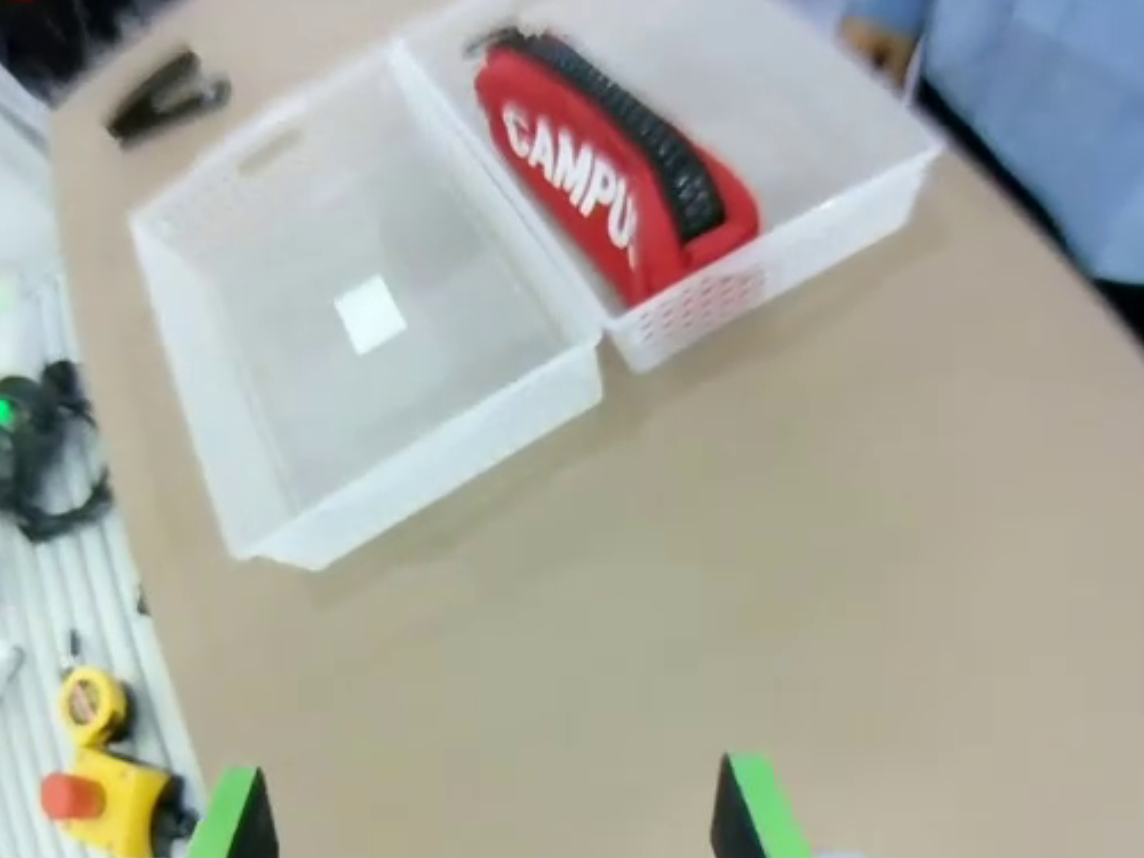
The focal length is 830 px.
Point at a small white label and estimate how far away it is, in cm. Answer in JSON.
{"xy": [371, 316], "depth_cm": 51.1}
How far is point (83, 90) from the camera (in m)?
0.736
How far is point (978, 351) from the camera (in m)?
0.386
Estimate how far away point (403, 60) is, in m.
0.470
